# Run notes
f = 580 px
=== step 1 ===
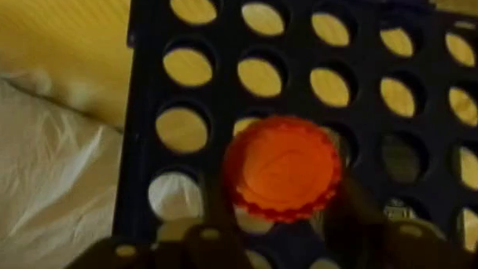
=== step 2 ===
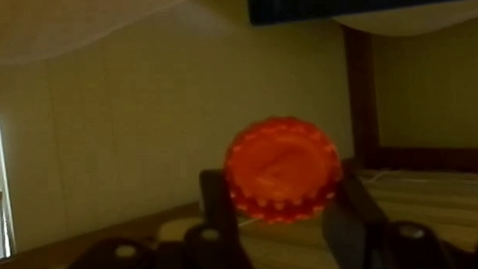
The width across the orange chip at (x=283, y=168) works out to 0.033 metres.
